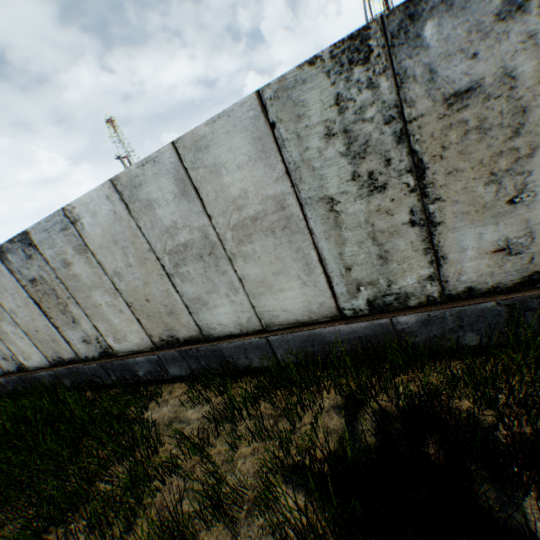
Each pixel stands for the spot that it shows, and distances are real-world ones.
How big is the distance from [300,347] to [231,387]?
1563mm

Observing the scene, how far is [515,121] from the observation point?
235 centimetres

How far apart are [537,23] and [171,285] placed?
15.8ft

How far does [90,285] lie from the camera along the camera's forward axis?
4.98 metres

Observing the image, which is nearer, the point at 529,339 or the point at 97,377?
the point at 529,339

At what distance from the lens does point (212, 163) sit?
330 cm

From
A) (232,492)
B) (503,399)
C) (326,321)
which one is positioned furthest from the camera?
(326,321)

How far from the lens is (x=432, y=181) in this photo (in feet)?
8.94

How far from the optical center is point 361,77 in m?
2.52

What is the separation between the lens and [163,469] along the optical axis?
3.75 m

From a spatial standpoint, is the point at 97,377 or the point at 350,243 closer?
the point at 350,243

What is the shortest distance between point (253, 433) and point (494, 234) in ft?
12.3

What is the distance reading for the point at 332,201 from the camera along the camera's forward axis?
121 inches

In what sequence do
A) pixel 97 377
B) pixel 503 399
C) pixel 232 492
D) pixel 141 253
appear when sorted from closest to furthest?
1. pixel 503 399
2. pixel 232 492
3. pixel 141 253
4. pixel 97 377

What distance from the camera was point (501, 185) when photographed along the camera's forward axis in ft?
8.45

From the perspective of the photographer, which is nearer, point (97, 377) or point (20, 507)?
point (20, 507)

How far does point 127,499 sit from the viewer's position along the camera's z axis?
320 centimetres

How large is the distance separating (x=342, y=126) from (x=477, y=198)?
1517mm

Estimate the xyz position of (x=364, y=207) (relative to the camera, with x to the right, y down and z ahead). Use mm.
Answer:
(1061, -693, 3018)

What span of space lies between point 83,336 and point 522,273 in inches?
291

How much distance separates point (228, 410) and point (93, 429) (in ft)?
9.28

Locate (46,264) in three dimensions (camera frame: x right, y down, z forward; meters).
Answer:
(-4.20, -0.10, 5.08)

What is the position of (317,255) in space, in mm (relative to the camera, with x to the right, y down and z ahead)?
(605, -187, 3428)
